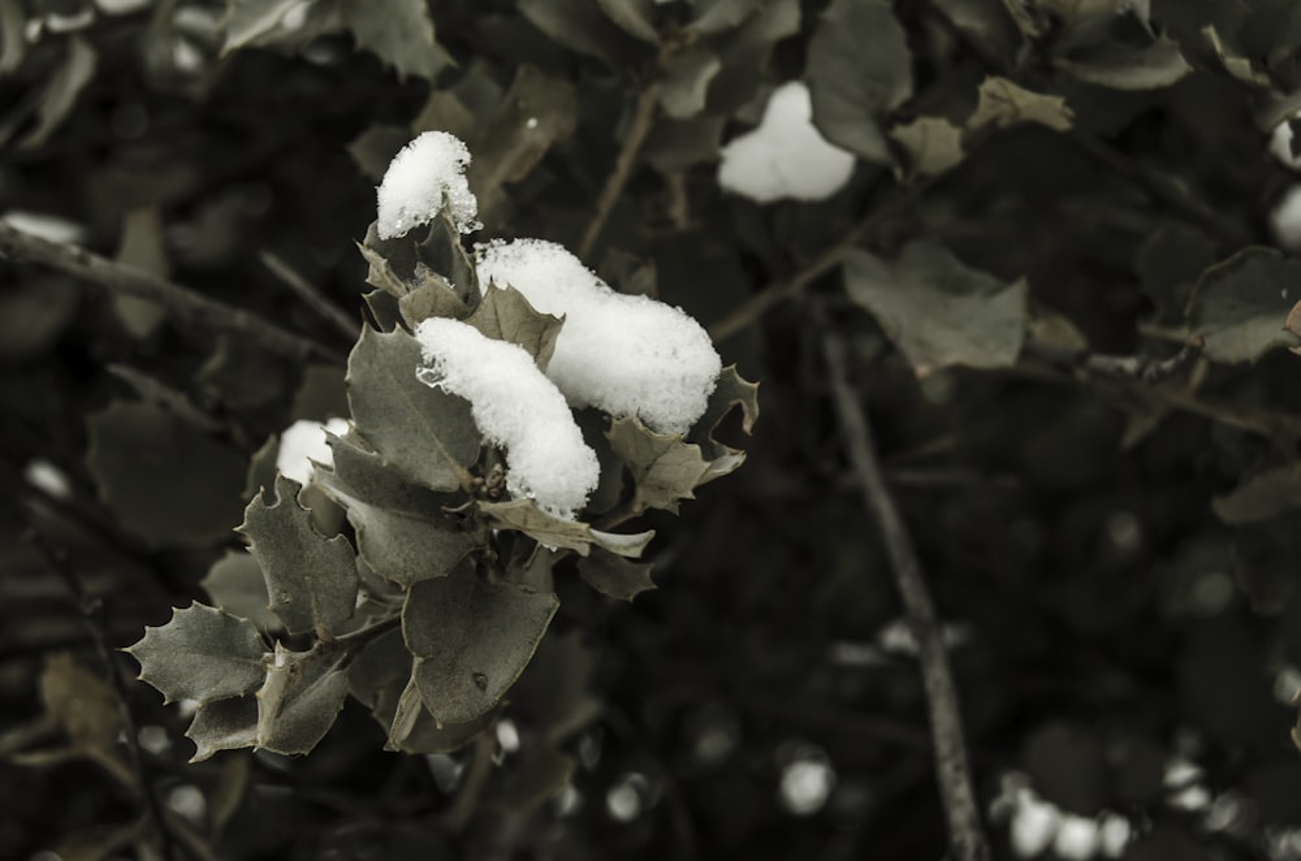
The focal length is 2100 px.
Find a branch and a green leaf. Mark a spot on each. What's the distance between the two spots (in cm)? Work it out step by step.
Branch: pixel (622, 165), depth ~ 47.2 cm
Green leaf: pixel (939, 307), depth ~ 46.6 cm
Difference across the image ~ 7.7 cm
Depth difference = 47.2 - 46.6 = 0.6 cm
Total distance = sqrt(difference across the image**2 + depth difference**2) = sqrt(7.7**2 + 0.6**2) = 7.7 cm
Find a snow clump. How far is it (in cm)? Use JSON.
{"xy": [609, 338], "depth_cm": 40.0}
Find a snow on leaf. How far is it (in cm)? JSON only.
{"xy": [514, 412], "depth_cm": 37.0}
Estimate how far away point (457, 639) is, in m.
0.375
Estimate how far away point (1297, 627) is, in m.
0.596
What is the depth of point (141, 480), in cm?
52.3
